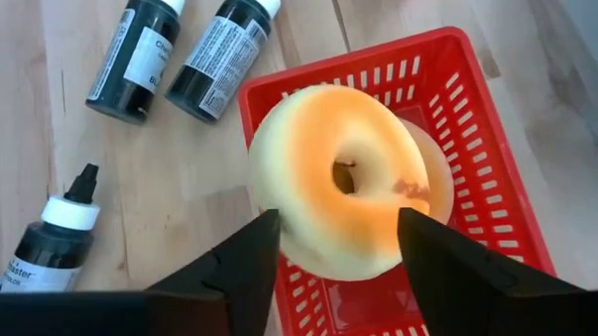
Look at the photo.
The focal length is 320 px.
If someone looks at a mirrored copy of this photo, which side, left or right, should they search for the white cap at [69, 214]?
right
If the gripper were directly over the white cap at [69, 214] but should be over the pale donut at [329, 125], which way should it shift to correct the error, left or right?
right
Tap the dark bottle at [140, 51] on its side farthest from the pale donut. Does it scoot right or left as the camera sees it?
right
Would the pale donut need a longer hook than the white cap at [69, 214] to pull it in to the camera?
no
